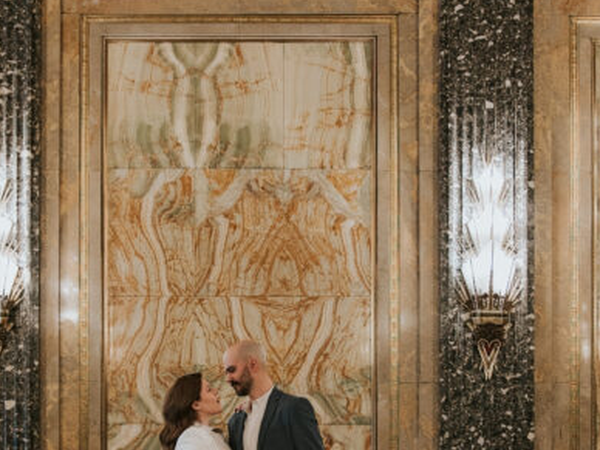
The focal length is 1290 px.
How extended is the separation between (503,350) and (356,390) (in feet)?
2.99

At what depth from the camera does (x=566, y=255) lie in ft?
26.4

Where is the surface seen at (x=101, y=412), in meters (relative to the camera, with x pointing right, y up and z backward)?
(-1.21, -1.14, -7.71)

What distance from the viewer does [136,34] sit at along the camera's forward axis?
26.1 feet

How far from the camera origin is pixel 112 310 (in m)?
7.76

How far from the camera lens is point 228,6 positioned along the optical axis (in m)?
8.01

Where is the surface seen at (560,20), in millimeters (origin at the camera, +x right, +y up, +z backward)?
(1600, 1250, -8173)

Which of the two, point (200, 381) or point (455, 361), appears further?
point (455, 361)

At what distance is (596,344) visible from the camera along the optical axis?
8.02 m

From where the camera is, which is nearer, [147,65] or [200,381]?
[200,381]

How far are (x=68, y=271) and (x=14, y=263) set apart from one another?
1.15ft

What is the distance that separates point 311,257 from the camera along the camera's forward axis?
7866 mm

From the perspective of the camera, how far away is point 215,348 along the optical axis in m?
7.74

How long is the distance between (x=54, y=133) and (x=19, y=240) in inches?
28.0

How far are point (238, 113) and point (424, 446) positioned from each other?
2318 mm

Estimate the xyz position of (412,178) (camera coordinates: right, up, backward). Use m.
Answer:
(0.68, 0.28, -7.95)

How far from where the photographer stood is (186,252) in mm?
7822

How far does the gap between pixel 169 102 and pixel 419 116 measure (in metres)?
1.54

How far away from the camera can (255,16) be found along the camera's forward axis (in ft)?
26.2

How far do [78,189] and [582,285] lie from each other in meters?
3.15

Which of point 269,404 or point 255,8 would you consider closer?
point 269,404
